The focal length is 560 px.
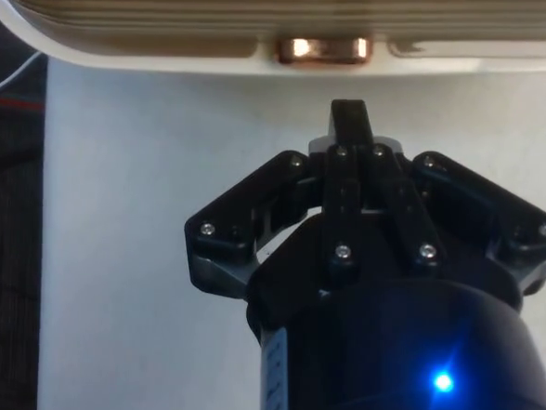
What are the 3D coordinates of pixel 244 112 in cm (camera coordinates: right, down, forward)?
(-2.1, -6.8, 41.4)

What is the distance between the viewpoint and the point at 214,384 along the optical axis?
46.6 cm

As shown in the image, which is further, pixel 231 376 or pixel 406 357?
pixel 231 376

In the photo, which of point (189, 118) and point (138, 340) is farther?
point (138, 340)

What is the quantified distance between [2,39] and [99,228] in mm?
962

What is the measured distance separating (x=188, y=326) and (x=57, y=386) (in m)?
0.128

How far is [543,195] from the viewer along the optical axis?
1.342 feet

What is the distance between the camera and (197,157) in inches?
16.71

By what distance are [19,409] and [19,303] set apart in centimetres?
28.6

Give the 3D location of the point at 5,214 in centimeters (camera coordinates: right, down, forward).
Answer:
(-61.5, 2.1, 130.9)

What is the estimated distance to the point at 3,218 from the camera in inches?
51.63

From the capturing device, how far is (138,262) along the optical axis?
1.469ft

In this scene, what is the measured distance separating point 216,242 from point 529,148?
12.37 inches

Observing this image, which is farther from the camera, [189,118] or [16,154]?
[16,154]

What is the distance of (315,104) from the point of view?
0.408 m

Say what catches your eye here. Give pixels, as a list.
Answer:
- copper handle (321, 49)

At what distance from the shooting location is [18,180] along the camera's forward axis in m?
1.286

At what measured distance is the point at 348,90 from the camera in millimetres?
403
